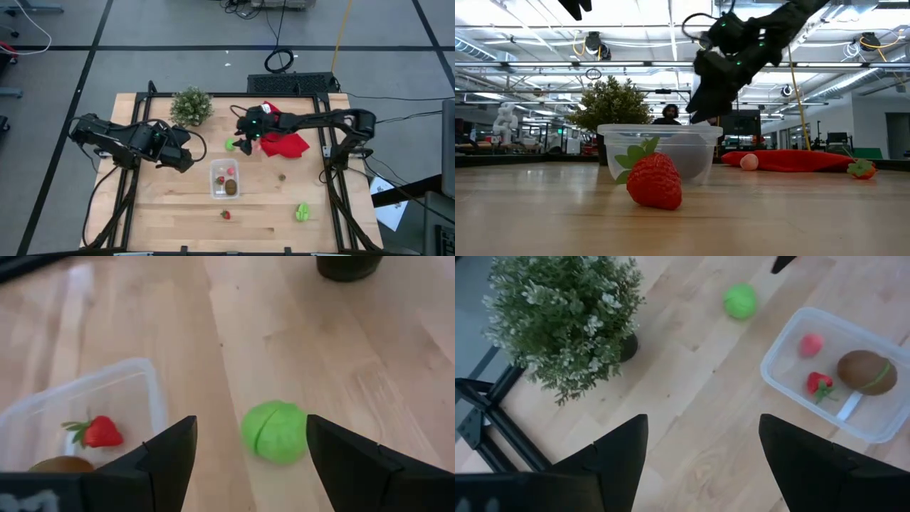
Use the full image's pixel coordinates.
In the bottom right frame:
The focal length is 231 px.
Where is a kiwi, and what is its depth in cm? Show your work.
Pixel: (863, 372)
Endpoints: (858, 391), (876, 354)
Size in pixels = √((876 − 858)² + (391 − 354)²) = 41 px
Real size ≈ 5.0 cm
Distance from the camera = focal length × real size ÷ size in pixels = 231 × 5.0 ÷ 41 = 28.2 cm
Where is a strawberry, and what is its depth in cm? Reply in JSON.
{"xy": [820, 384], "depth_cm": 31.1}
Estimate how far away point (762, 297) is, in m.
0.376
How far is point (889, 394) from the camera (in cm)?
31.8
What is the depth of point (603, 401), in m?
0.406
